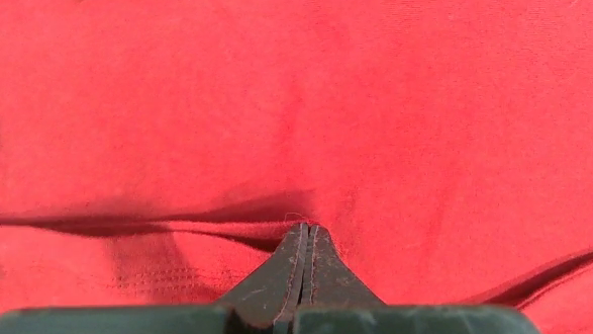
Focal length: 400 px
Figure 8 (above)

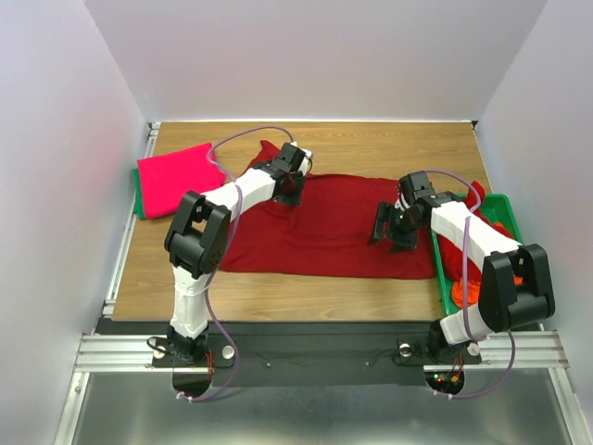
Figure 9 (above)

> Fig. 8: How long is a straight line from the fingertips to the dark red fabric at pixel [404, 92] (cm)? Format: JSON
{"answer_cm": 7.0}
